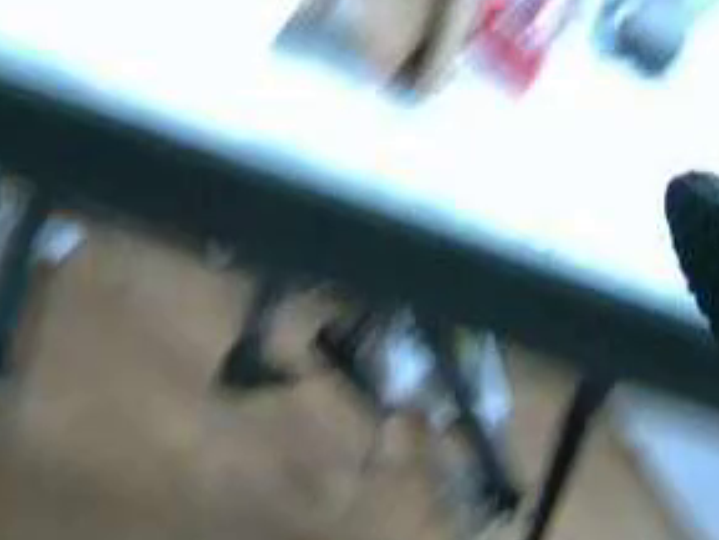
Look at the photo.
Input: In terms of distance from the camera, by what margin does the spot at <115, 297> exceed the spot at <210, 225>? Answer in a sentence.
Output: It's 148.2 cm deeper.
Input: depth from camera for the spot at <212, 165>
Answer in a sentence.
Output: It's about 27.9 cm away.
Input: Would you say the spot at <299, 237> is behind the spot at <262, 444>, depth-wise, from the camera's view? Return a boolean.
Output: False
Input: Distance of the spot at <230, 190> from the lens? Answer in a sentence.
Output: The depth is 28.5 cm.
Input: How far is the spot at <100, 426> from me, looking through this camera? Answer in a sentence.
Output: It's 143.2 cm away.
